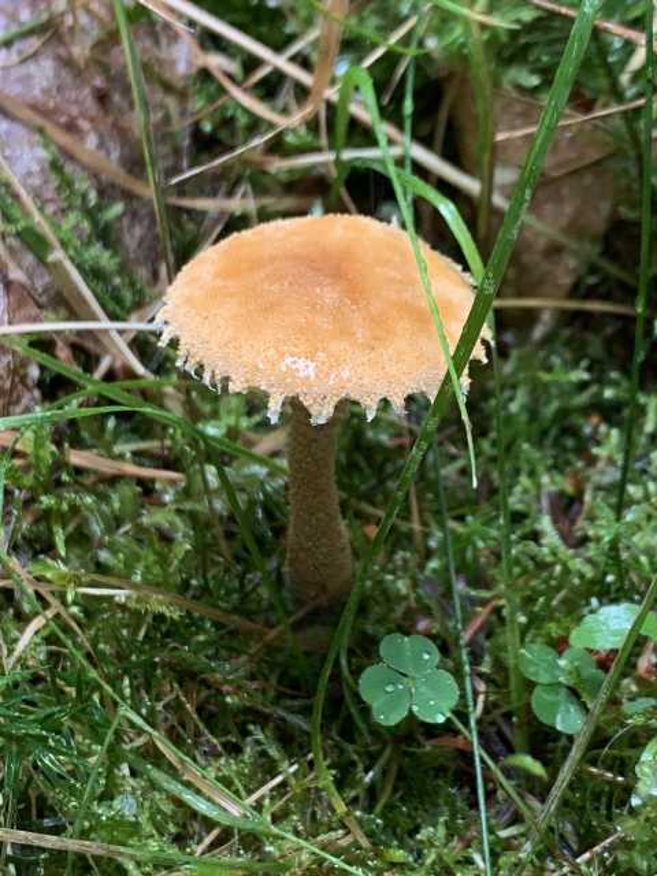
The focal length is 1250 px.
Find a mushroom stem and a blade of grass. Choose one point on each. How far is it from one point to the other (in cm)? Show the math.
Mushroom stem: at (315, 512), depth ≈ 15.7 cm
Blade of grass: at (507, 576), depth ≈ 14.9 cm
Difference in the image plane ≈ 2.4 cm
Depth difference = 15.7 - 14.9 = 0.8 cm
Distance = √(difference in the image plane² + depth difference²) = √(2.4² + 0.8²) = 2.5 cm
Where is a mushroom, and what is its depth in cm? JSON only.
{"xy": [316, 349], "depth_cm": 12.8}
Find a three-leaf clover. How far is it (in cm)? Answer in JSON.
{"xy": [408, 682], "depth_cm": 15.0}
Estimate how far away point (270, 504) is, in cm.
17.7
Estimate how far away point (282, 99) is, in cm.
20.0
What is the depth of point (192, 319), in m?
0.13
